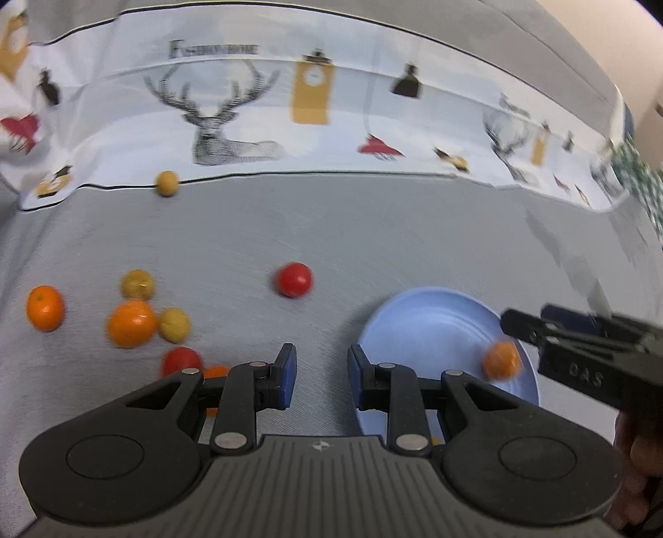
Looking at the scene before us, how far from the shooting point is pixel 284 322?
0.840 feet

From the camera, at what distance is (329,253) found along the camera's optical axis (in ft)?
1.01

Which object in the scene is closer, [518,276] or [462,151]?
[518,276]

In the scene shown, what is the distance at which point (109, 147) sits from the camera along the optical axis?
0.32 metres

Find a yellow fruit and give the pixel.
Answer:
(167, 183)

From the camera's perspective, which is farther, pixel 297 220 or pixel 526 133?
pixel 526 133

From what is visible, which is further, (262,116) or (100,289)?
(262,116)

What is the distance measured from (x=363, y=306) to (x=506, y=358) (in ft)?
0.48

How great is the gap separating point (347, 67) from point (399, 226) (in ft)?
0.91

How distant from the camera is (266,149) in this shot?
1.262 ft

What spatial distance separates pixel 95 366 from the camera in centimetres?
18.4

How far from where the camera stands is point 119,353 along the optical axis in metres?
0.20

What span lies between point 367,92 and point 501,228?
0.31 meters

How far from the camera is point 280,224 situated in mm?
316

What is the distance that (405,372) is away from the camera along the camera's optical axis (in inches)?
3.90

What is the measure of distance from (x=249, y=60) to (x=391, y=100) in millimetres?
248

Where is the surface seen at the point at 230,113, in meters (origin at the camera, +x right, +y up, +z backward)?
(-0.139, 0.243, -0.396)

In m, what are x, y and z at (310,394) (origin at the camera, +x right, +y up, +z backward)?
(-0.011, -0.089, -0.224)
